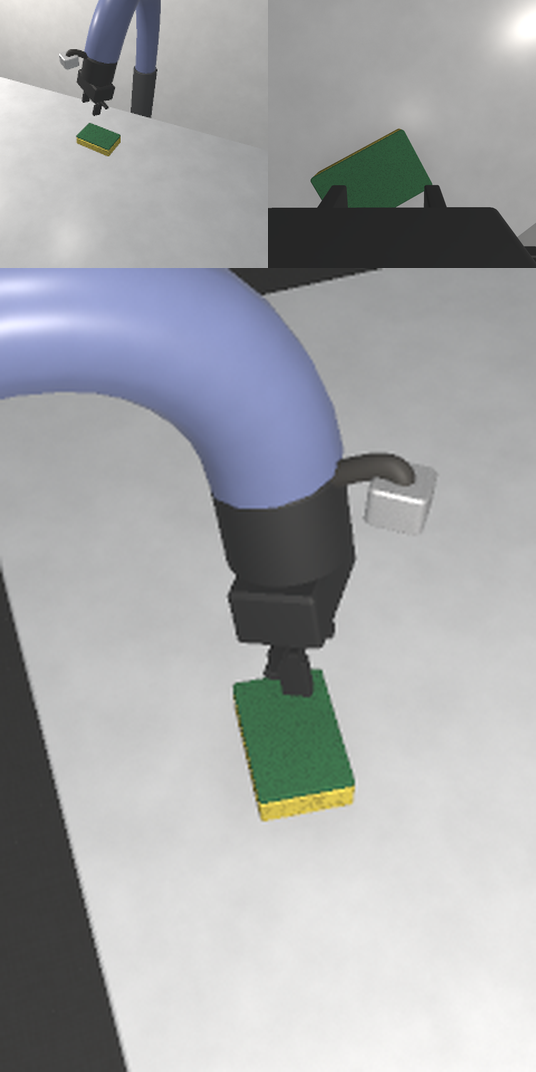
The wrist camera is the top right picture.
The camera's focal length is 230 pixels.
In the real scene, the sponge seen at (377, 174) and the spot at pixel (387, 152) are separated by 23 millimeters, point to point.
The sponge seen at (377, 174) has a depth from the camera of 226 millimeters.
Relative to the camera, the spot at pixel (373, 20) sits at a depth of 245 millimeters.
Along the camera's viewing axis, the spot at pixel (387, 152) is 226 millimeters out.
From the look of it, the spot at pixel (535, 164) is 277 millimeters from the camera.
Going straight from the spot at pixel (385, 84) to the spot at pixel (290, 168) covers 137 millimeters.
In the real scene, the spot at pixel (387, 83) and the spot at pixel (535, 164) are separated by 202 millimeters, point to point.
